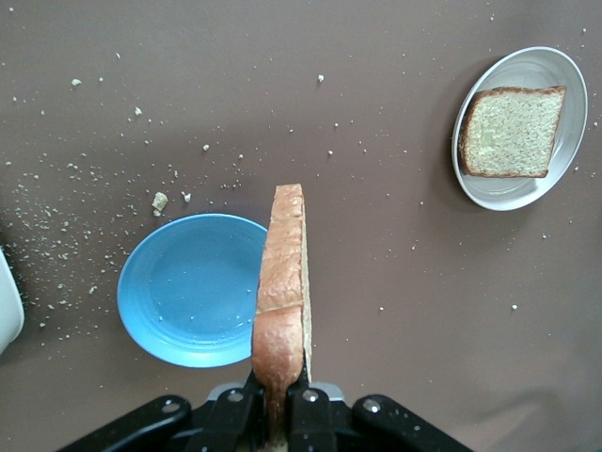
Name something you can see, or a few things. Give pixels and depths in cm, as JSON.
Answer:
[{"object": "beige plate", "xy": [523, 128], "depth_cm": 44.8}]

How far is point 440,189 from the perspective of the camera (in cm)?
47.4

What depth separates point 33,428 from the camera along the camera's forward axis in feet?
1.42

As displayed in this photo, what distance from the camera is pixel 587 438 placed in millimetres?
815

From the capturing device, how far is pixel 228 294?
0.44 metres

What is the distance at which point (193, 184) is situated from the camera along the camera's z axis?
38.5 cm

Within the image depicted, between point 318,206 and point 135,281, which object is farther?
point 318,206

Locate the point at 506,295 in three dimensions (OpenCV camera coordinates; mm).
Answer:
(324, 104, 581)

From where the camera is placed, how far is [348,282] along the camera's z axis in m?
0.49

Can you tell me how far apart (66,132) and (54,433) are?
0.37 metres

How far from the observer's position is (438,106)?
1.416 feet

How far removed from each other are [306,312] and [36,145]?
0.988 feet

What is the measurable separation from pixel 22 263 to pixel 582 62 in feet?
2.29

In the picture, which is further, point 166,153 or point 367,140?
point 367,140

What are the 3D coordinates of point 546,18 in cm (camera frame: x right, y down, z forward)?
(28.7, -25.1, 42.9)

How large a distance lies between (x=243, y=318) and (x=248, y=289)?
0.04 m

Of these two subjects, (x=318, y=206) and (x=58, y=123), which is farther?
(x=318, y=206)

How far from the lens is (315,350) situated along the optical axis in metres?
0.51
